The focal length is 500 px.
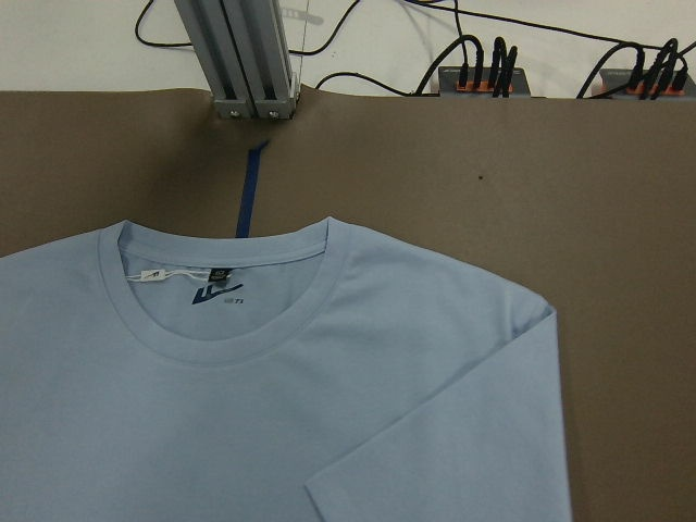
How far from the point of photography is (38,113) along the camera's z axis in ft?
1.449

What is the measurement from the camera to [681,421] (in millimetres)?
329

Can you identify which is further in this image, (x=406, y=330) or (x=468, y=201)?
(x=468, y=201)

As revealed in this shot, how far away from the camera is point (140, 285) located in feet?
1.242

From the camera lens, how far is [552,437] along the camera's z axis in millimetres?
328

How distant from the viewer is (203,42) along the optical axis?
356 millimetres

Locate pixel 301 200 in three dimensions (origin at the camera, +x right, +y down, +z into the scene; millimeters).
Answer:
(-38, -47, 401)

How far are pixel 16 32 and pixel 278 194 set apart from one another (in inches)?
18.91

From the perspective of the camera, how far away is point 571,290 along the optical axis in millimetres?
365

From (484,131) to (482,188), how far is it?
0.055m

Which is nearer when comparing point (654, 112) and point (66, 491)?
point (66, 491)

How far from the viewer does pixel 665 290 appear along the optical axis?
0.363 meters

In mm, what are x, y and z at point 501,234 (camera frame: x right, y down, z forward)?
(116, -19, 384)

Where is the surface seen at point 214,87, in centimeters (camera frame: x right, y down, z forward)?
(-10.7, -13.6, 39.8)

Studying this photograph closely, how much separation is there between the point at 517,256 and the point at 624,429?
0.135 m

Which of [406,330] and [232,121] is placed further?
[232,121]

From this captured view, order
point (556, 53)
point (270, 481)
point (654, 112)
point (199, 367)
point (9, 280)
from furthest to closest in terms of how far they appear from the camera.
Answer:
point (556, 53)
point (654, 112)
point (9, 280)
point (199, 367)
point (270, 481)

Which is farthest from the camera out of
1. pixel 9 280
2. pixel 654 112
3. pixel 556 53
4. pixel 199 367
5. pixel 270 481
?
pixel 556 53

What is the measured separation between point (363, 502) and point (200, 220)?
23.8 cm

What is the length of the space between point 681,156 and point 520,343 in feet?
0.692

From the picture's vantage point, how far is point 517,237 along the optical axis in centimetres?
38.3

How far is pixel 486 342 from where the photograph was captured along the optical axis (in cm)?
35.3

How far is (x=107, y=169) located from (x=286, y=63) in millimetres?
173
